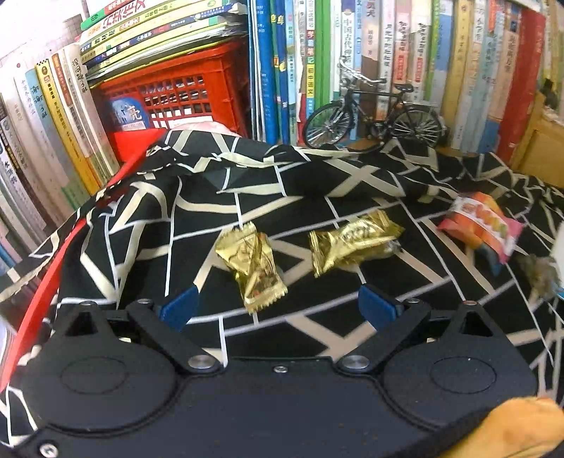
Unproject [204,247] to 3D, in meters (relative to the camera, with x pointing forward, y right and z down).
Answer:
(0.224, -0.066, 0.022)

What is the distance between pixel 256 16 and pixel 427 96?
0.223m

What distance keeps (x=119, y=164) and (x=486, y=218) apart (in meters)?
0.472

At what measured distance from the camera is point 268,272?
0.183 meters

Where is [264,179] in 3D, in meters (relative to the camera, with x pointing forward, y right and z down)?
(0.256, -0.015, -0.042)

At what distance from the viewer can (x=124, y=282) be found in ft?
0.587

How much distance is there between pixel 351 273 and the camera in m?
0.194

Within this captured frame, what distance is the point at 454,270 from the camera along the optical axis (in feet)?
0.595

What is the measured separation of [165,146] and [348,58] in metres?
0.223

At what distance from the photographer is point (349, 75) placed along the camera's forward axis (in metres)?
0.258

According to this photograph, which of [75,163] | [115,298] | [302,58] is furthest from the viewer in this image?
[75,163]

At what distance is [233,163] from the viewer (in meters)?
0.249

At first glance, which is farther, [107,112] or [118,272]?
[107,112]

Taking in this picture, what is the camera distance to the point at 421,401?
38mm

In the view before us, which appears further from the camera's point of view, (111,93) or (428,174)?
(111,93)

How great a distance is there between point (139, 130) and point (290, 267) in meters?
0.285

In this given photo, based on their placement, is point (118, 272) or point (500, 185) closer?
point (118, 272)

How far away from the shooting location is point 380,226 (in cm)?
19.5

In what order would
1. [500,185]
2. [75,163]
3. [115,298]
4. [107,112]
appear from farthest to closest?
[107,112]
[75,163]
[500,185]
[115,298]

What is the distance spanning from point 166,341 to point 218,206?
20.1cm

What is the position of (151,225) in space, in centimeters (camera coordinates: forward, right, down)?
(21.3, -11.3, 0.3)

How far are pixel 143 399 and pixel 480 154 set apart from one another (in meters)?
0.298

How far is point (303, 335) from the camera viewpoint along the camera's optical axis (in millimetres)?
167
